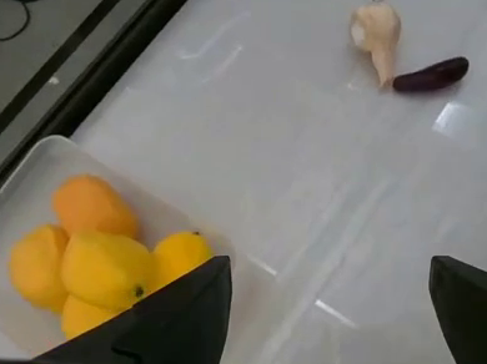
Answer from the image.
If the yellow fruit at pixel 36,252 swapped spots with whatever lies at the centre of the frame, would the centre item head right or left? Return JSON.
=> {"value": "left"}
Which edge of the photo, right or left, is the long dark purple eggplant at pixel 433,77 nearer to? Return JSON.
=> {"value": "right"}
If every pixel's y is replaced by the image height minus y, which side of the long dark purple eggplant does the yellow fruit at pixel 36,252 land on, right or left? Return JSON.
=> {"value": "left"}
